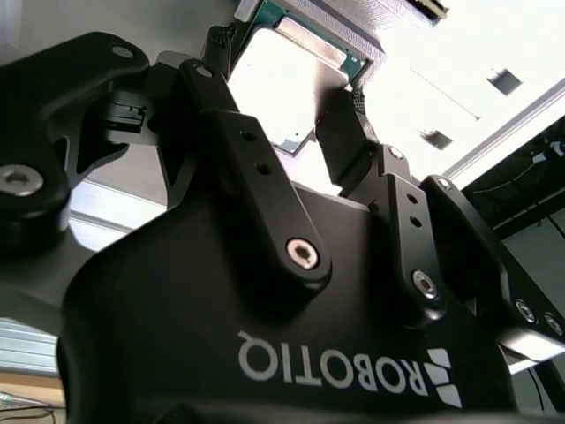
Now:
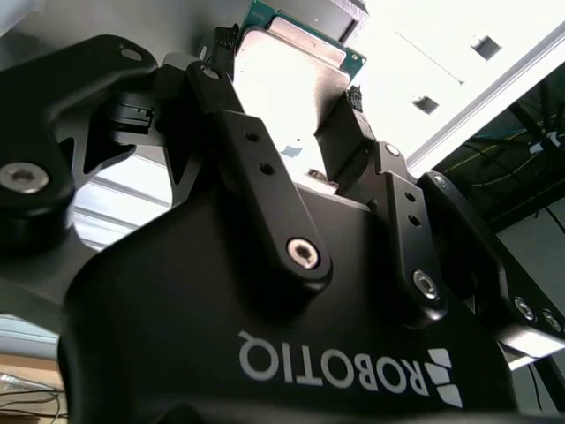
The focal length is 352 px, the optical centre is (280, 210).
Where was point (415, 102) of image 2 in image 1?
[425, 137]
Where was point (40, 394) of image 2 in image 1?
[34, 410]
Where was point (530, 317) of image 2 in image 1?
on the gripper
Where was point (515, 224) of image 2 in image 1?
[517, 233]
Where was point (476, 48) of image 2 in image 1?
[493, 81]
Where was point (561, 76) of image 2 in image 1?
hidden
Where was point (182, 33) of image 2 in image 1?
hidden
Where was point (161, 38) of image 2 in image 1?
hidden
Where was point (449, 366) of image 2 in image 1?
on the gripper
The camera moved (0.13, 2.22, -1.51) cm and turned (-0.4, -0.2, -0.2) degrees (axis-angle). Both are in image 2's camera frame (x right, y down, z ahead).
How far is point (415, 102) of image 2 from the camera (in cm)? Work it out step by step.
Same point in image 1: (425, 137)
Lens distortion: small
Corrected for the turn = (425, 137) rotated by (0.4, 0.2, 0.2) degrees = (427, 135)
Disparity in y = 135 - 102 = 33 px
Pixels from centre = 135 - 210 = -75 px
Depth = (focal length * move down - pixels from centre * move ahead) / disparity = (352 * 2.22 - (-75) * (-1.51)) / 33 = (781.44 - 113.25) / 33 = 668.19 / 33 = 20.2 cm
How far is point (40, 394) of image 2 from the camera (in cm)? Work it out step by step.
Same point in image 1: (34, 410)
Lens distortion: small
Corrected for the turn = (34, 410) rotated by (0.4, 0.2, 0.2) degrees = (36, 405)
Disparity in y = 405 - 394 = 11 px
Pixels from centre = 405 - 210 = 195 px
Depth = (focal length * move down - pixels from centre * move ahead) / disparity = (352 * 2.22 - 195 * (-1.51)) / 11 = (781.44 - (-294.45)) / 11 = 1075.89 / 11 = 97.8 cm
